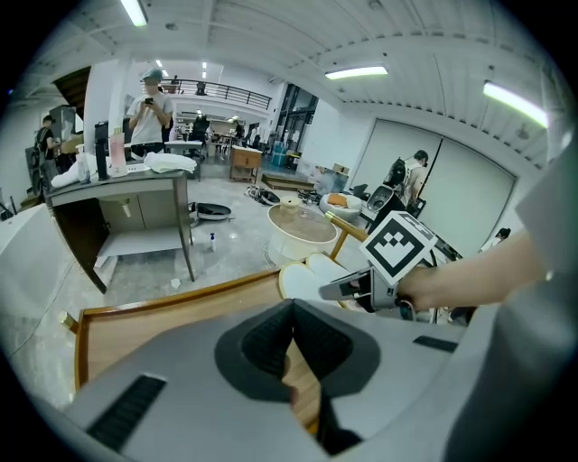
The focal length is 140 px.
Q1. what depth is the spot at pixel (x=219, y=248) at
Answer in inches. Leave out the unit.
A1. 47.0

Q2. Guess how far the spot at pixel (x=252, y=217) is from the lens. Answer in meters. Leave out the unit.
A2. 1.788

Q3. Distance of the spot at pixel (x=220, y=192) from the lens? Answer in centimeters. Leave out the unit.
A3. 222.8

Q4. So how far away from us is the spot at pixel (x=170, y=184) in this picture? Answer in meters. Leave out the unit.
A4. 0.465

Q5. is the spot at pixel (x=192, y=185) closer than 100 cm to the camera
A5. nope

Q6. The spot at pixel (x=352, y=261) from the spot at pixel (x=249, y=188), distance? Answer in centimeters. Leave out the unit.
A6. 216.8

